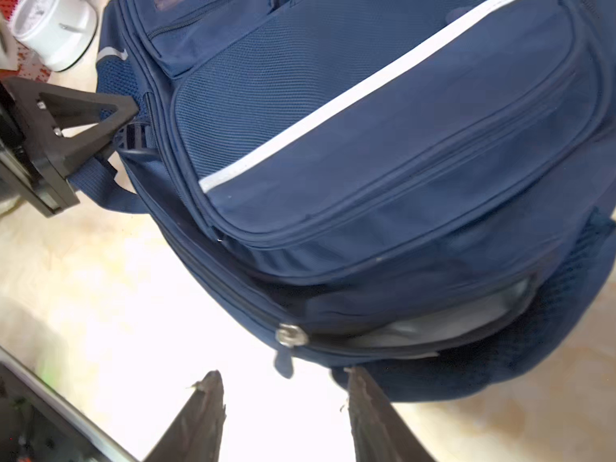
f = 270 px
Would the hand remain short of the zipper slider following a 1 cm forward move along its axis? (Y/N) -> Y
